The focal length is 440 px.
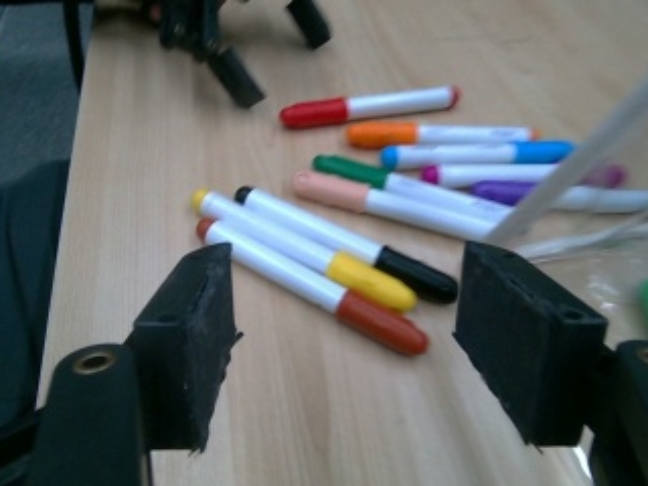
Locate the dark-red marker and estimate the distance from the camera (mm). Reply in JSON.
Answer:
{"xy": [310, 286], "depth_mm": 223}

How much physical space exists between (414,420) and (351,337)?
0.048 meters

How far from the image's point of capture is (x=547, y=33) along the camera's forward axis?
16.33 inches

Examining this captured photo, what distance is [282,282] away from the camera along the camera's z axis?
22.8 centimetres

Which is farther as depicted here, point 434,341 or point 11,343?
point 11,343

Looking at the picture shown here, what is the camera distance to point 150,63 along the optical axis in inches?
13.18

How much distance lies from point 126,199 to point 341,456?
0.185 metres

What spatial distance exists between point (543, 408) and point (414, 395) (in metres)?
0.145

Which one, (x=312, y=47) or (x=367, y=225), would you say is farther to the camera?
(x=312, y=47)

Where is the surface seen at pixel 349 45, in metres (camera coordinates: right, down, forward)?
(0.021, -0.167, 0.373)

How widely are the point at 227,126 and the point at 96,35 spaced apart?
0.155 meters

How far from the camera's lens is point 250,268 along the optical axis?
240 mm

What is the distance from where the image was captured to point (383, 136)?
0.291 meters

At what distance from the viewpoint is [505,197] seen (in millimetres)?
272

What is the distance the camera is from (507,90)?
358 mm

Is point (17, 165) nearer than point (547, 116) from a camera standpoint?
No

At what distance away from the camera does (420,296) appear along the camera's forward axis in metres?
0.240

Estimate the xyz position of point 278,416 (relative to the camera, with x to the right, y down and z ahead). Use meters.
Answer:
(-0.021, 0.078, 0.198)
